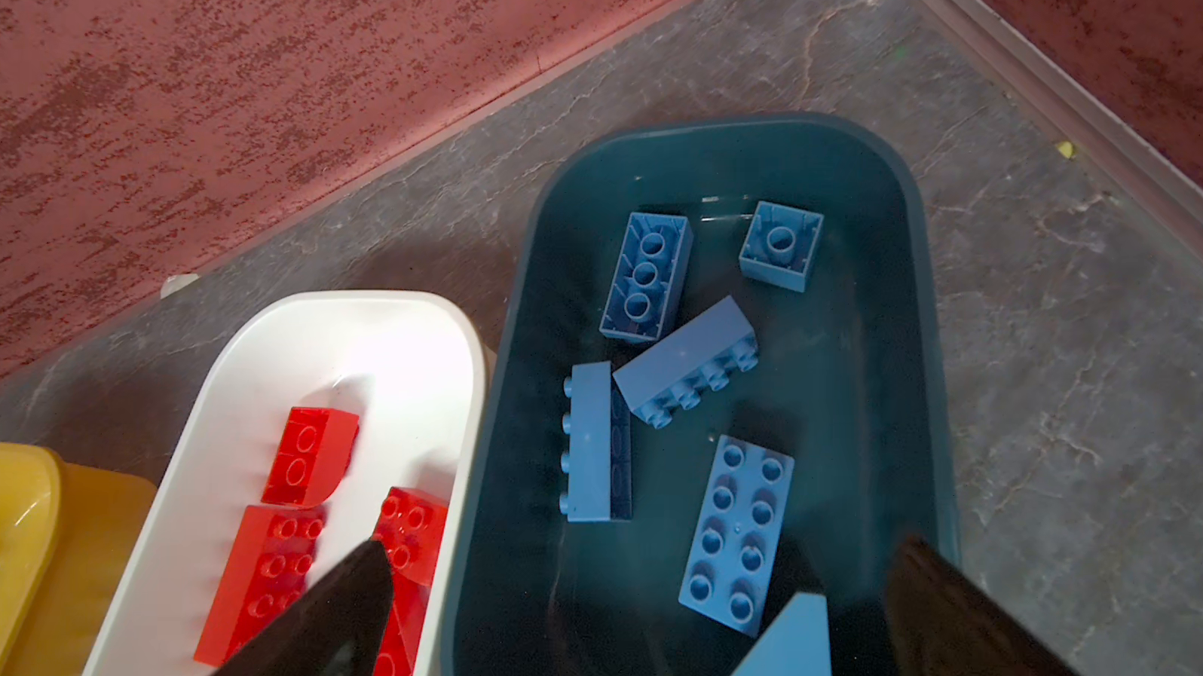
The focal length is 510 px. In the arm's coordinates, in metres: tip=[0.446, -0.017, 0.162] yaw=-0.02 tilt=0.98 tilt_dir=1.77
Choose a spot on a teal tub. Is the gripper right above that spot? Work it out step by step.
Teal tub: at (927, 316)
Where the gripper would land: (724, 567)
Offset right in the image ≈ 0.083 m
Offset up in the image ≈ 0.071 m
Image right, in the arm's axes = (cos(yaw), sin(yaw)) = (cos(-0.02), sin(-0.02)) = (1.000, -0.020)
Image up, in the arm's axes = (-sin(yaw), cos(yaw)) = (0.020, 1.000)
Move = offset right * image right + offset up * image up = 0.083 * (1.000, -0.020) + 0.071 * (0.020, 1.000) = (0.084, 0.069) m
Target = tip + move = (0.446, -0.017) + (0.084, 0.069) = (0.530, 0.052) m
Length of the move = sqrt(0.084^2 + 0.069^2) = 0.109 m
Lined up (within 0.02 m)? 0.109 >= 0.02, so no
